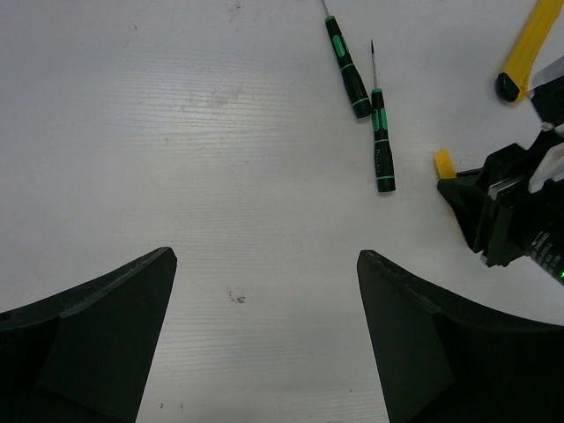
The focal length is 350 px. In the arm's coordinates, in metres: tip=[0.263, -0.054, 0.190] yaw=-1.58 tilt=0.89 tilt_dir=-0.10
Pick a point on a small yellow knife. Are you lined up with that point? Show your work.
Small yellow knife: pixel (512, 85)
Where the gripper would land if lowered vertically: (252, 235)
Error right in the picture: about 0.249 m
Error up in the picture: about 0.146 m
Picture right, in the arm's axes = (cos(yaw), sin(yaw)) = (cos(-1.58), sin(-1.58)) = (-0.009, -1.000)
Picture up, in the arm's axes = (-sin(yaw), cos(yaw)) = (1.000, -0.009)
Move = error right * picture right + error up * picture up = 0.249 * (-0.009, -1.000) + 0.146 * (1.000, -0.009) = (0.144, -0.250) m
New position = tip + move = (0.263, -0.054) + (0.144, -0.250) = (0.407, -0.304) m
Distance to move = sqrt(0.144^2 + (-0.250)^2) = 0.289 m
Lined up (within 0.02 m)? 0.289 >= 0.02, so no
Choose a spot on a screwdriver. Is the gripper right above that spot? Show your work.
Screwdriver: pixel (382, 152)
Where the gripper would land if lowered vertically: (252, 235)
Error right in the picture: about 0.120 m
Error up in the picture: about 0.079 m
Picture right, in the arm's axes = (cos(yaw), sin(yaw)) = (cos(-1.58), sin(-1.58)) = (-0.009, -1.000)
Picture up, in the arm's axes = (-sin(yaw), cos(yaw)) = (1.000, -0.009)
Move = error right * picture right + error up * picture up = 0.120 * (-0.009, -1.000) + 0.079 * (1.000, -0.009) = (0.078, -0.121) m
New position = tip + move = (0.263, -0.054) + (0.078, -0.121) = (0.341, -0.175) m
Distance to move = sqrt(0.078^2 + (-0.121)^2) = 0.144 m
Lined up (within 0.02 m)? 0.144 >= 0.02, so no
